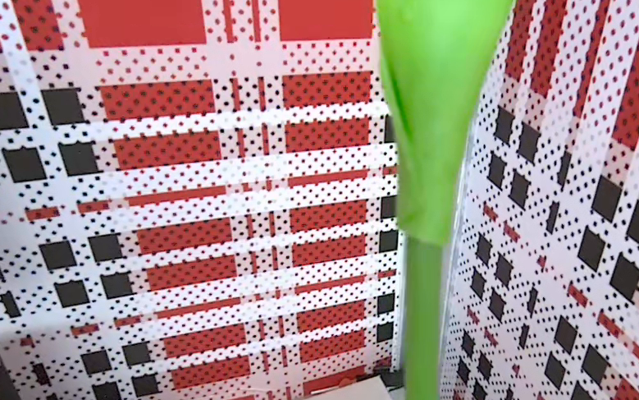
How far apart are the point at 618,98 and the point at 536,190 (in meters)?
0.092

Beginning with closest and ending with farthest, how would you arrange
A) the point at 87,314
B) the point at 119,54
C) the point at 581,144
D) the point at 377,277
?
the point at 581,144
the point at 119,54
the point at 87,314
the point at 377,277

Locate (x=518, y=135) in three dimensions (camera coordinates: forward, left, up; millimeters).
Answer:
(391, -145, 43)

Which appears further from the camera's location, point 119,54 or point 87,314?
point 87,314

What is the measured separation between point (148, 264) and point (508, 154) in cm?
29.1

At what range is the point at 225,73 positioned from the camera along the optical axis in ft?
1.362

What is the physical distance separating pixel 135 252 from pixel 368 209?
0.191m

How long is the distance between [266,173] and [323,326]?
16.2 centimetres

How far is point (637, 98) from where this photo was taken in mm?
286

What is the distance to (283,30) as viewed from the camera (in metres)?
0.413

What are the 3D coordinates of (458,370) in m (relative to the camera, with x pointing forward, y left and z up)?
(0.523, -0.142, -0.160)

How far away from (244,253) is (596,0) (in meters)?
0.316

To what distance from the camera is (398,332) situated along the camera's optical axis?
0.567 m

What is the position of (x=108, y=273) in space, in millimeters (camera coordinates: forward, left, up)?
(458, 158, -57)

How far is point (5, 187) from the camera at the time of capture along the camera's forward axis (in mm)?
409

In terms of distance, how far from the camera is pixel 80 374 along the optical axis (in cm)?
49.1

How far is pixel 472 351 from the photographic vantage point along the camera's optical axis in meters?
0.493

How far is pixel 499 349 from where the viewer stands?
1.473 ft

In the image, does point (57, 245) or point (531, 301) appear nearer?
point (531, 301)

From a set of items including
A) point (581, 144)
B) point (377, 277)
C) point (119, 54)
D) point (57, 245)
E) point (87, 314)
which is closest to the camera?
point (581, 144)

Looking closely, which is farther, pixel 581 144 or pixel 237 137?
pixel 237 137

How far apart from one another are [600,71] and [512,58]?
0.273ft

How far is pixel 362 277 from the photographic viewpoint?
52.7 cm
